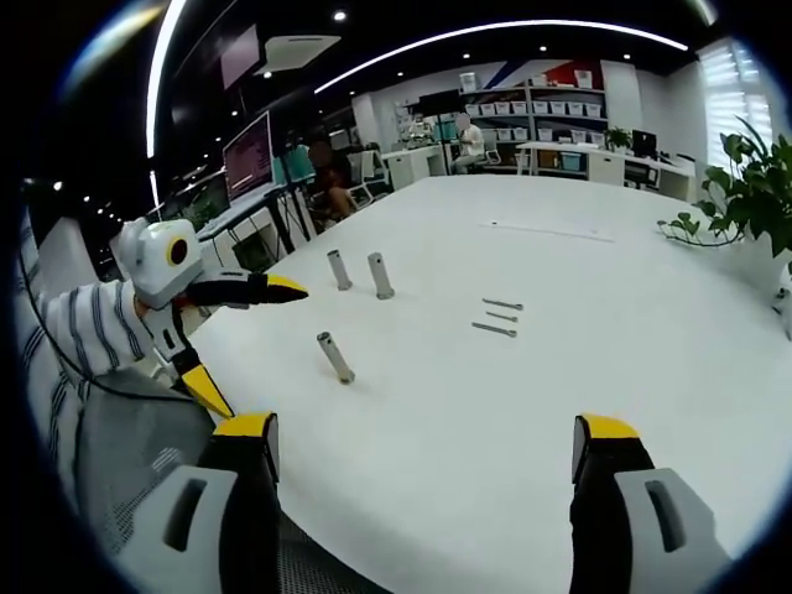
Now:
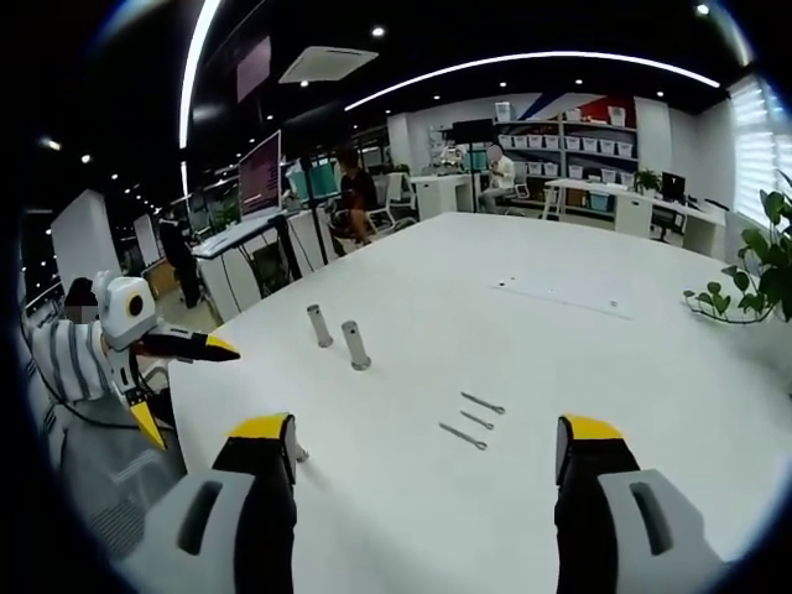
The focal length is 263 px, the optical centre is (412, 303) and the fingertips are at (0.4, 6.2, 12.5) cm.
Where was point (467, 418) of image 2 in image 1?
[493, 317]
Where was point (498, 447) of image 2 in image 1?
[525, 334]
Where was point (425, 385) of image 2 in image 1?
[448, 299]
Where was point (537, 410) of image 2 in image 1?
[549, 309]
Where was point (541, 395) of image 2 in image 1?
[547, 297]
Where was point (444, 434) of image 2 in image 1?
[477, 330]
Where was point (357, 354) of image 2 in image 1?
[381, 284]
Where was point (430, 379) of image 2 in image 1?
[451, 294]
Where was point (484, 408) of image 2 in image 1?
[505, 308]
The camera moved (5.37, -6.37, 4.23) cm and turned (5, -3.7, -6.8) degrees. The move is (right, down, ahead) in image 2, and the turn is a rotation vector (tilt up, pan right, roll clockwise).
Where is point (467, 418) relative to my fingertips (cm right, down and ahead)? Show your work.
Match in image 1: (493, 317)
Lens distortion: too large to triangulate
Estimated depth: about 24.6 cm
Right of the camera: about 5.6 cm
Down from the camera: about 11.8 cm
From the fingertips = (right, down, depth) - fingertips = (5.6, 11.8, 24.6) - (0.4, 6.2, 12.5) = (5.2, 5.6, 12.1) cm
Is that point where the fingertips would close? no
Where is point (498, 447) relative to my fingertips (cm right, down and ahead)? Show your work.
Match in image 1: (525, 334)
Lens distortion: too large to triangulate
Estimated depth: about 21.1 cm
Right of the camera: about 8.1 cm
Down from the camera: about 13.5 cm
From the fingertips = (right, down, depth) - fingertips = (8.1, 13.5, 21.1) - (0.4, 6.2, 12.5) = (7.7, 7.3, 8.6) cm
Is that point where the fingertips would close? no
